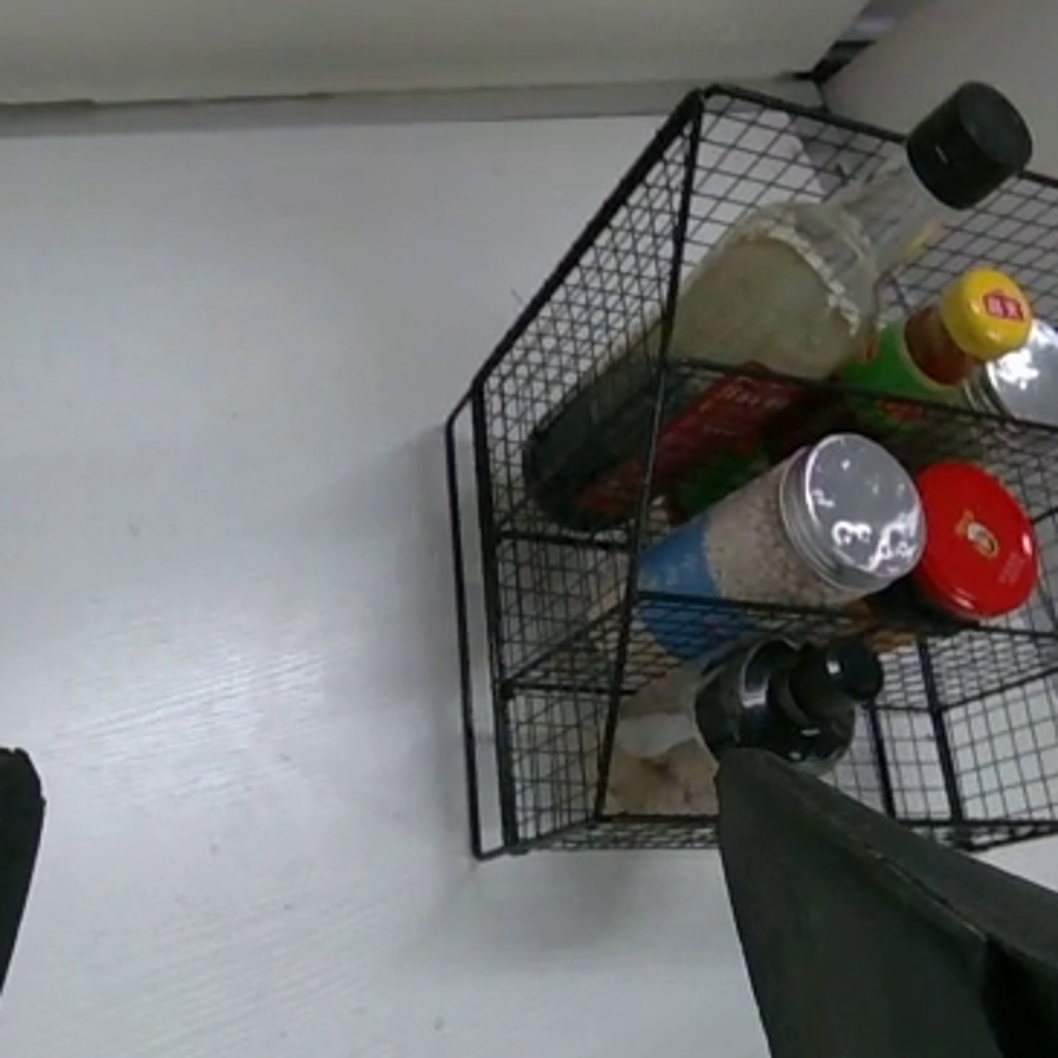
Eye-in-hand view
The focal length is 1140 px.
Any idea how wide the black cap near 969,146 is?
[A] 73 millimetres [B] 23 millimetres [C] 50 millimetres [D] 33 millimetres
[D] 33 millimetres
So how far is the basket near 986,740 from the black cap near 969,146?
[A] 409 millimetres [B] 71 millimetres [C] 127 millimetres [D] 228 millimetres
[A] 409 millimetres
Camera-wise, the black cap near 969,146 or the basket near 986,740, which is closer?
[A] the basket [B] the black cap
[B] the black cap
